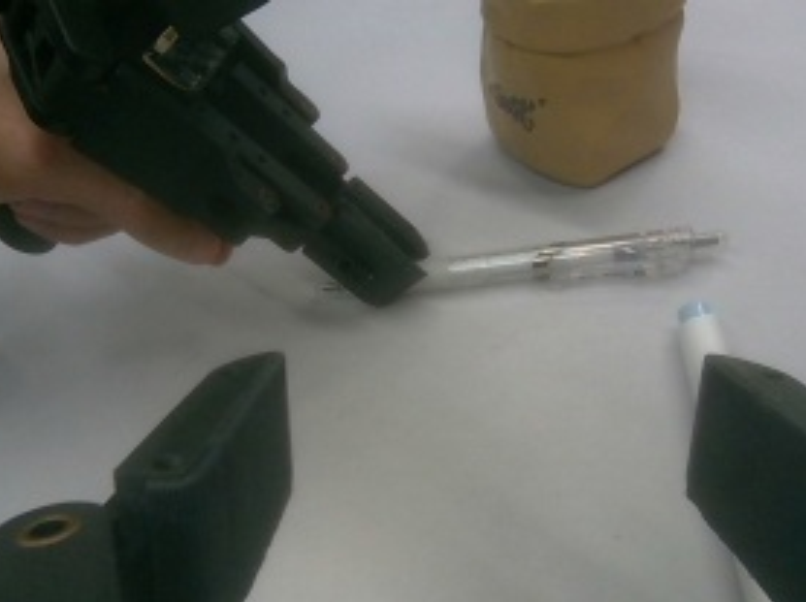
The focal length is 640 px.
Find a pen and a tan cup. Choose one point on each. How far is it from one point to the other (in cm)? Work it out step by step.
Pen: pixel (653, 254), depth ≈ 22.8 cm
Tan cup: pixel (577, 53), depth ≈ 22.2 cm
Offset in the image plane ≈ 7.6 cm
Depth offset = 22.8 - 22.2 = 0.6 cm
Straight-line distance = √(offset in the image plane² + depth offset²) = √(7.6² + 0.6²) = 7.6 cm
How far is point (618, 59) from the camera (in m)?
0.224
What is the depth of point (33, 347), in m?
0.268
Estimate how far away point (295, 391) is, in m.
0.222
